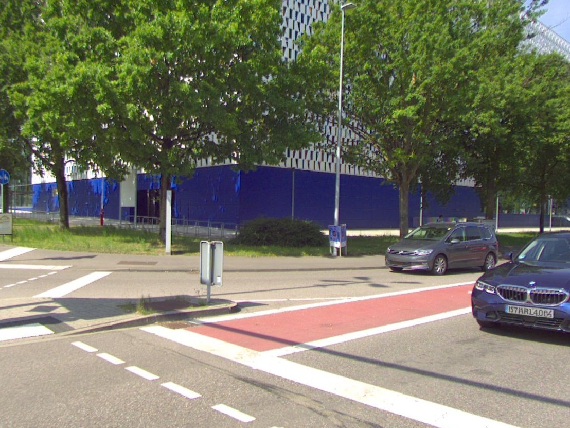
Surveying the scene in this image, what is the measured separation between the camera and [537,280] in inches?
284

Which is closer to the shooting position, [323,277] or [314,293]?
[314,293]

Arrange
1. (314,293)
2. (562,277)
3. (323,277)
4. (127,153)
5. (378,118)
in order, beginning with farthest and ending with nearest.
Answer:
(378,118), (127,153), (323,277), (314,293), (562,277)

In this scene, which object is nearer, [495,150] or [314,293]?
[314,293]

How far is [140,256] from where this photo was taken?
1770 cm

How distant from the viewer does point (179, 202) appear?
42436 millimetres

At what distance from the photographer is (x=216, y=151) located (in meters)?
22.5

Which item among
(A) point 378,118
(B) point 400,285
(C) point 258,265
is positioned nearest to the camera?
(B) point 400,285

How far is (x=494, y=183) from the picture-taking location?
34.5 meters

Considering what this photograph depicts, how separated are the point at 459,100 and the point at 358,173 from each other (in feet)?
82.8

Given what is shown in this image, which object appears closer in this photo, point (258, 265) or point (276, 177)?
point (258, 265)

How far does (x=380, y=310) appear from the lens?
9.09 meters

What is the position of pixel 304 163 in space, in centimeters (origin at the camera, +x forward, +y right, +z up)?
(4248, 149, 395)

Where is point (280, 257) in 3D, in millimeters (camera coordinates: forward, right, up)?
(19721, -226, -1603)

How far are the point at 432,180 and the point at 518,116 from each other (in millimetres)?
8209

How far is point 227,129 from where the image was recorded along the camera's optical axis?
21190 mm

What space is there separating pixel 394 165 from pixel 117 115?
14.2m

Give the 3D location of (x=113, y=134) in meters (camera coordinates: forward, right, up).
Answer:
(19.25, -6.66, 2.99)

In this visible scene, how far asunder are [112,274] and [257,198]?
2522 centimetres

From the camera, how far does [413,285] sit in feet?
43.6

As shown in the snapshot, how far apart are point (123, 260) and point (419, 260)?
378 inches

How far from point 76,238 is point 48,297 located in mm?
18267

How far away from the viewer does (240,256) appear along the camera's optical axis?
1933 cm
